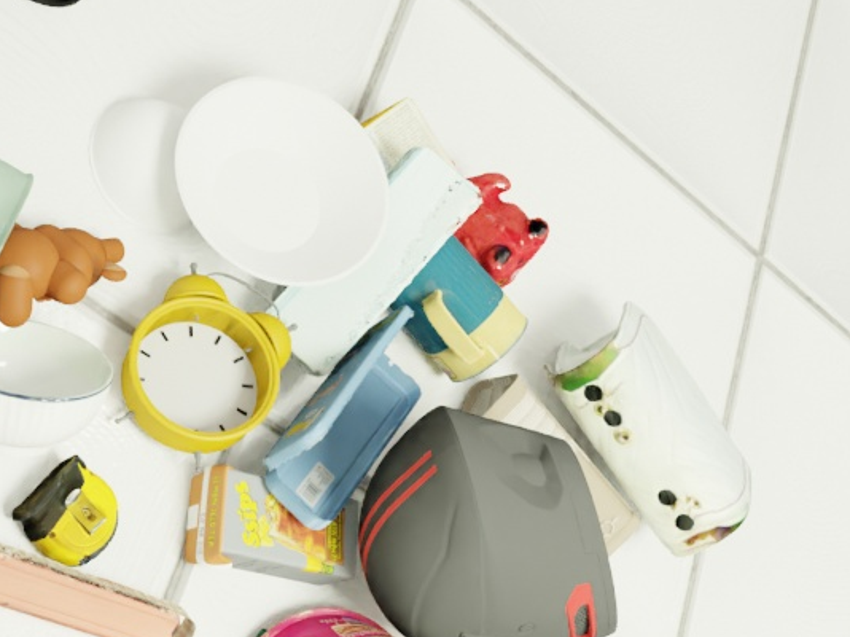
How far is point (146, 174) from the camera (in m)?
1.101
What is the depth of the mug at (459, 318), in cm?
120.6
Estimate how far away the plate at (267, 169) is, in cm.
111.6
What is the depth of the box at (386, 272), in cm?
115.3
